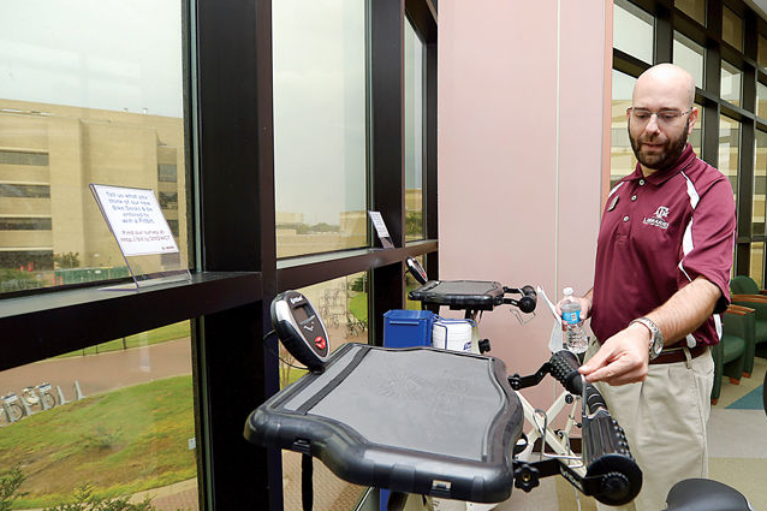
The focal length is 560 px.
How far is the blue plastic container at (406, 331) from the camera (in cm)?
204.5
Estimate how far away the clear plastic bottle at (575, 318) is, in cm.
213.3
